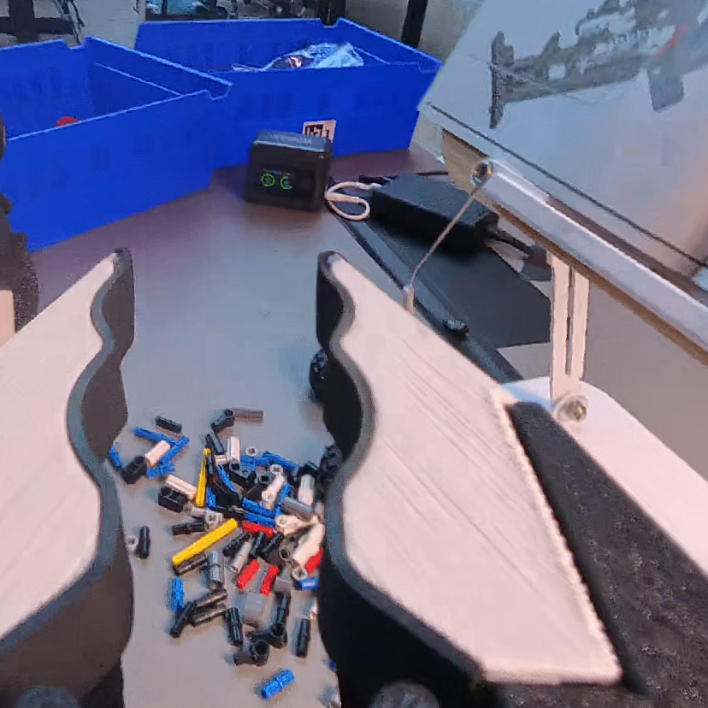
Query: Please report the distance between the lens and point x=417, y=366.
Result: 105 mm
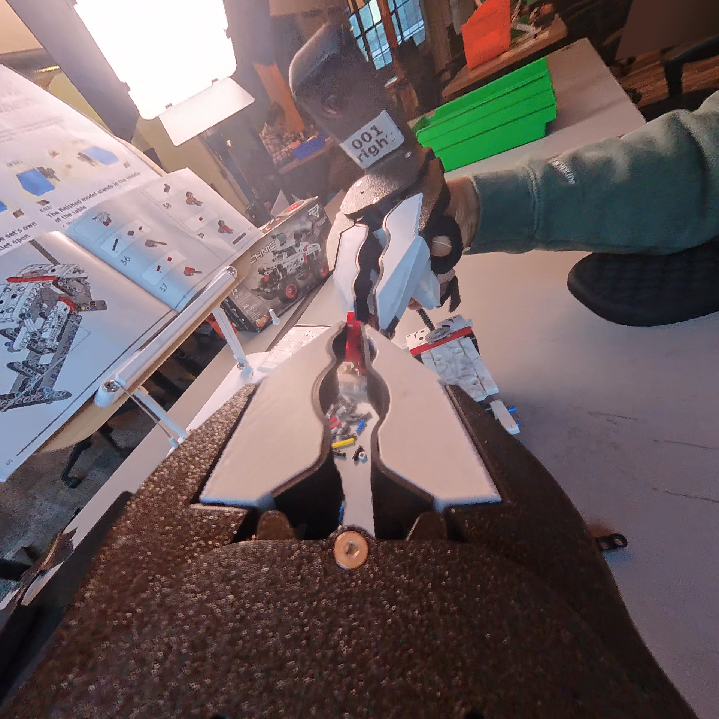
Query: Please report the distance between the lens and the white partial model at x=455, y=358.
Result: 232 mm
